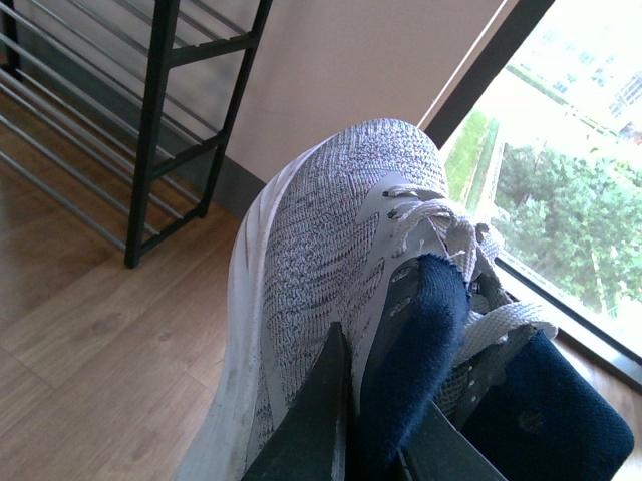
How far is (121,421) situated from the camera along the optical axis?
0.58 metres

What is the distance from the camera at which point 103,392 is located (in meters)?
0.60

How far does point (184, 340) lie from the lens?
0.70 m

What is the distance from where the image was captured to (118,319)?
2.218 ft

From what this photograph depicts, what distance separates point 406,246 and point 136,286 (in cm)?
73.4

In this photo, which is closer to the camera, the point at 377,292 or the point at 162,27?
the point at 377,292

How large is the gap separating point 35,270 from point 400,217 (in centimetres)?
75.9

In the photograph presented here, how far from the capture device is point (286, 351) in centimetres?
11.2

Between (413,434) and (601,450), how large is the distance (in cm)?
7.1

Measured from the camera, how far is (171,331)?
2.301 ft

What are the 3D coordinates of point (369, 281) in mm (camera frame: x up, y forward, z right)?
(-9, 97, 12)

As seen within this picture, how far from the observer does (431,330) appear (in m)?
0.07

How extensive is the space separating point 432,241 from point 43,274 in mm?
766

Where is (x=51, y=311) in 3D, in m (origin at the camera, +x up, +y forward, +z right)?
(-0.107, 0.639, -0.436)

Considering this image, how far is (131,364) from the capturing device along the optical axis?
63.9 cm

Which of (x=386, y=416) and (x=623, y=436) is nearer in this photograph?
(x=386, y=416)

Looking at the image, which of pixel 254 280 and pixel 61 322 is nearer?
pixel 254 280

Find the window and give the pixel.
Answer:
(562, 160)
